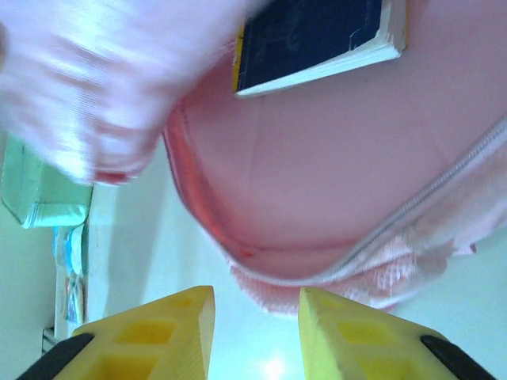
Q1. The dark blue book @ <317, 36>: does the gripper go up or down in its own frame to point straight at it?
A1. up

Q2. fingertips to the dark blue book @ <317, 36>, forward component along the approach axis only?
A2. 14.7 centimetres

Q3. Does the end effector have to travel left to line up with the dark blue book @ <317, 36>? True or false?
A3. false

